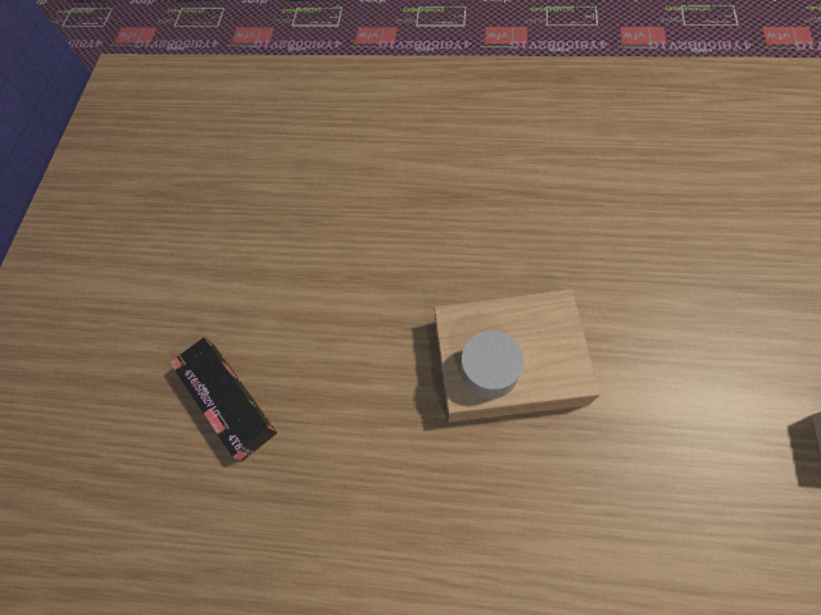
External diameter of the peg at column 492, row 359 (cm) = 4.1
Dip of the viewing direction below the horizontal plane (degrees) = 66
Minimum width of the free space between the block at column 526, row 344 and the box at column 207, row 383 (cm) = 13.1
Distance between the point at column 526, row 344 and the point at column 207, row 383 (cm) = 24.3
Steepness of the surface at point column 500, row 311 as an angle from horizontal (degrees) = 0
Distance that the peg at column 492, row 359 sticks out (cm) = 2.6
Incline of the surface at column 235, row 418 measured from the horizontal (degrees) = 0
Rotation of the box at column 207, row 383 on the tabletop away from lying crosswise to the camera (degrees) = 50
